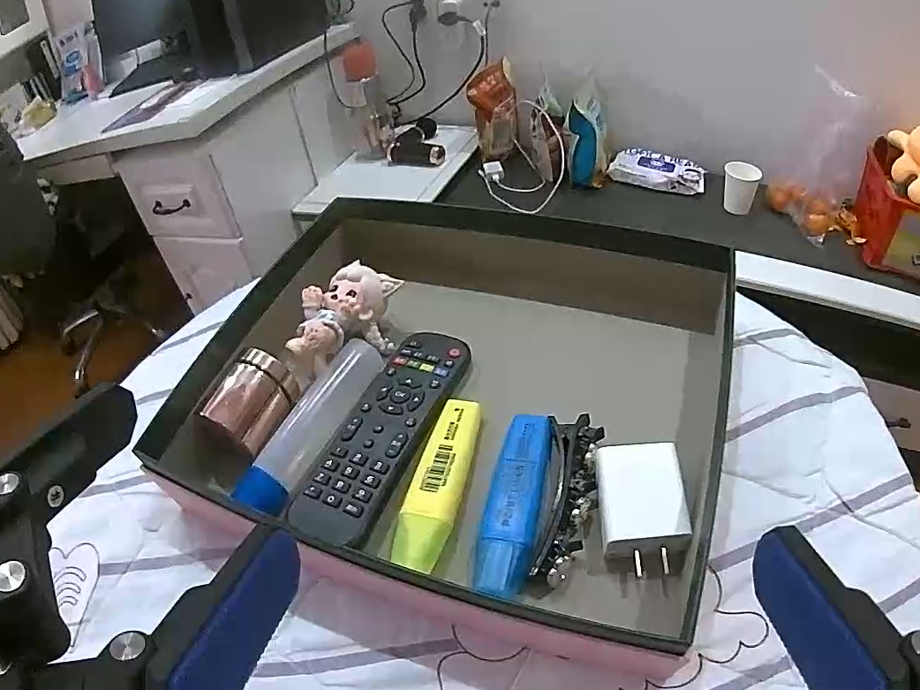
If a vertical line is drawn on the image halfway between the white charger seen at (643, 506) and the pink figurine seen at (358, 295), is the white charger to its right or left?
right
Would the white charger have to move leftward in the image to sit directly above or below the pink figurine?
yes
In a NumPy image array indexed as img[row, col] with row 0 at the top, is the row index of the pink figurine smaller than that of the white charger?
yes
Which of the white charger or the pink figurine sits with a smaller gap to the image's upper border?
the pink figurine
